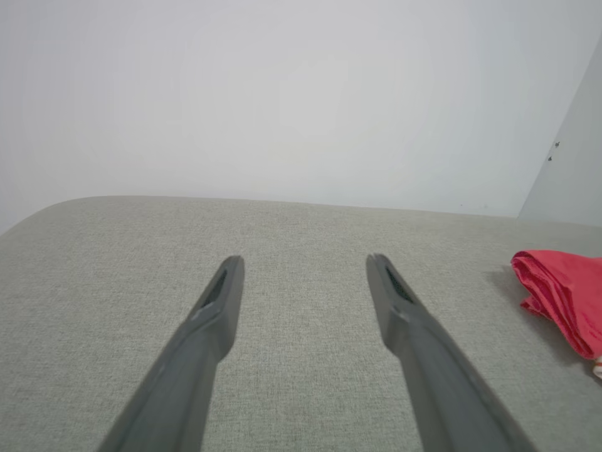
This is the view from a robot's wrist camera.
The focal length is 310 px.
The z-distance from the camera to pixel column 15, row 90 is 57.0 cm.
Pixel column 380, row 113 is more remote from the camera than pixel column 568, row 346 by 39.0 cm.
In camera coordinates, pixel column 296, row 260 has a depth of 36.4 cm.
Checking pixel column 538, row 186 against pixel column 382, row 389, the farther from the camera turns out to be pixel column 538, row 186.
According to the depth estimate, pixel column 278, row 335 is 26.9 cm from the camera.
